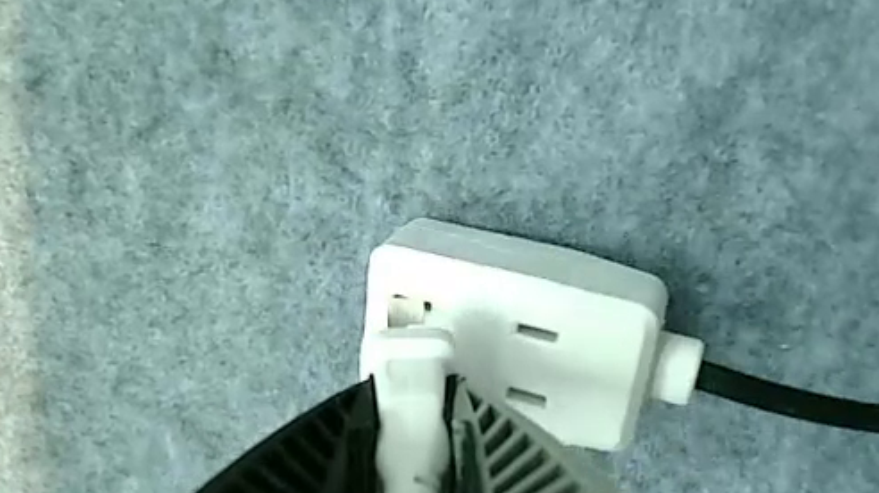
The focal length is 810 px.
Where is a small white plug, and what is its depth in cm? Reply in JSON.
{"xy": [404, 358], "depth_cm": 13.1}
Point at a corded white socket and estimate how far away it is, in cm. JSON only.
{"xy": [556, 325], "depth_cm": 14.0}
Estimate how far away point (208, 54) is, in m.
0.156
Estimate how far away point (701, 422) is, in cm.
16.7
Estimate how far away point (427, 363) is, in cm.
13.1
